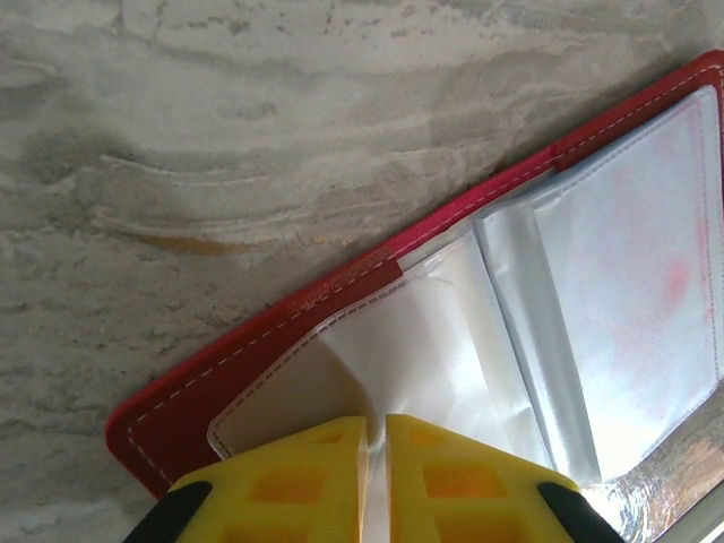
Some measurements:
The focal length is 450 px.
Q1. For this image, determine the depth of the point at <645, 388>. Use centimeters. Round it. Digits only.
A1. 12

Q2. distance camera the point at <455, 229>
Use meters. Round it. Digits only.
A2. 0.09

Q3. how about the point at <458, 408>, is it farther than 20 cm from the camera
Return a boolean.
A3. False

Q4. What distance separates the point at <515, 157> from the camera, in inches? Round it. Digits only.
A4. 4

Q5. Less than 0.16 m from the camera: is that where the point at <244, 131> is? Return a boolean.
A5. True

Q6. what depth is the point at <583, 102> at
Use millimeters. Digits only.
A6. 101

